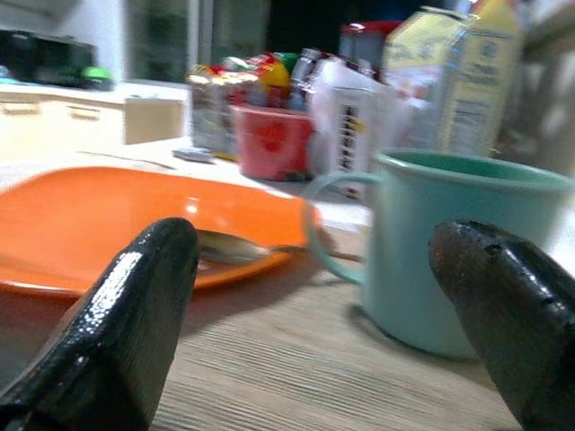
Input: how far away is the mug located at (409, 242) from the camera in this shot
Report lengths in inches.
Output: 6.0 inches
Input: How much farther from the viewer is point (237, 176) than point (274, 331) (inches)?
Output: 11.8 inches
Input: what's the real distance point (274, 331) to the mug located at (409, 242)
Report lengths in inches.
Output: 2.8 inches
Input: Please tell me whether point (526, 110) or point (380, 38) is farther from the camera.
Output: point (380, 38)
